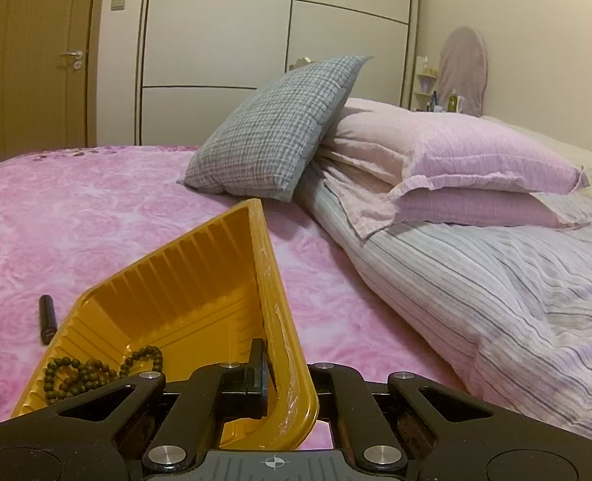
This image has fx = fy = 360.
From where the camera sits, does the grey checked cushion seen at x=280, y=127 lie nearer than pixel x=295, y=48? Answer yes or no. Yes
Is the pink bedspread seen at x=78, y=205 nearer to the point the photo was taken from than the striped duvet seen at x=495, y=293? Answer yes or no. No
Need depth of pixel x=89, y=448 from the camera. The depth of pixel x=89, y=448 is 2.0 in.
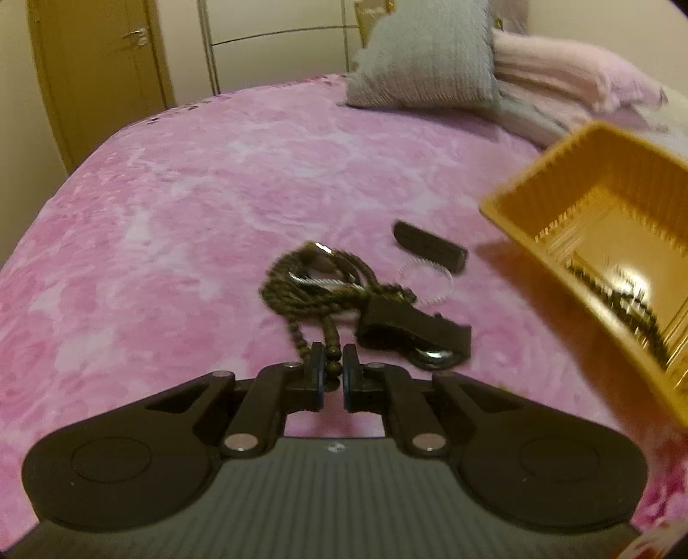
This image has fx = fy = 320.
From where the camera sits, does the pink bedspread seen at x=172, y=207 lie nearer than the metal buckle seen at x=409, y=333? Answer yes or no. No
Is pixel x=555, y=352 nearer to the point the photo was taken from than pixel x=480, y=39? Answer yes or no. Yes
Need depth of pixel x=309, y=34 from the camera. The depth of pixel x=309, y=34 is 64.1 in.
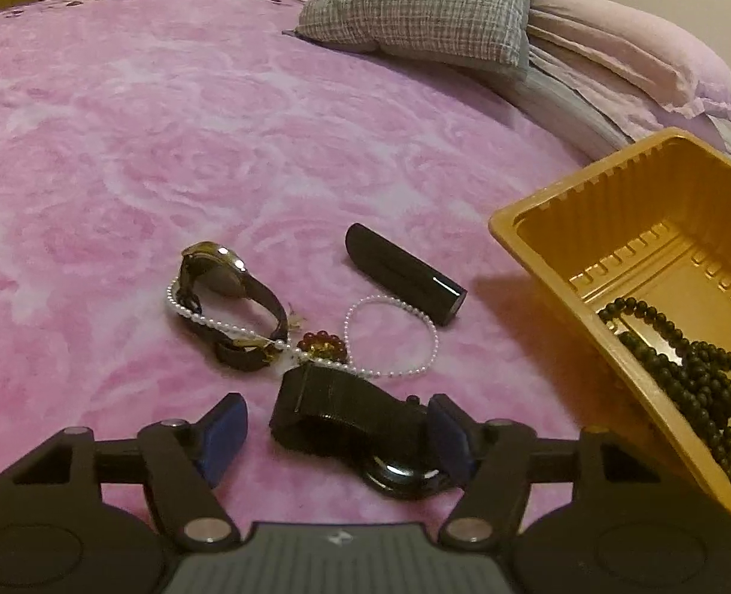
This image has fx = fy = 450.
From where the camera sits, does the yellow plastic tray seen at x=651, y=250 lie nearer than the red bead charm seen at x=321, y=344? Answer yes or no. No
Is the black tube seen at x=405, y=274 nearer to the point the photo was taken from than pixel x=448, y=494? Answer yes or no. No
Need depth of pixel x=578, y=258 from the camera. The depth of pixel x=578, y=258 is 10.9 in.
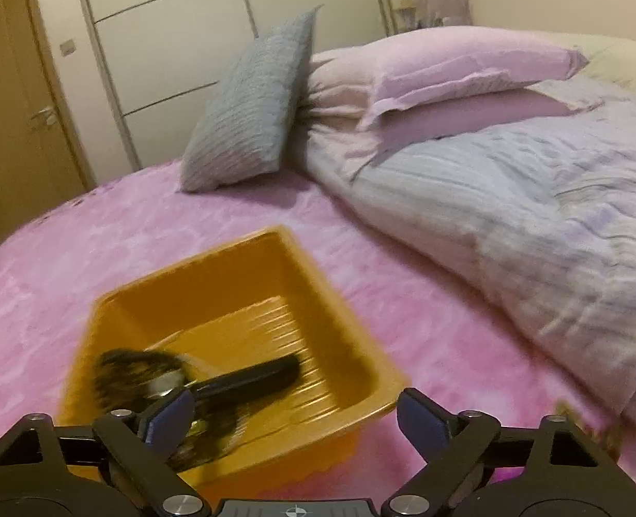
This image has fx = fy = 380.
From where the camera sits, does the yellow tray seen at x=351, y=344 lie nearer than pixel x=197, y=129? Answer yes or no. Yes
Is pixel x=215, y=394 nearer to the point the photo was taken from than pixel x=171, y=441? Answer yes or no. No
Need depth of the striped bedding seen at x=570, y=231 from the camera. The depth of the striped bedding seen at x=570, y=231 is 8.1 in.
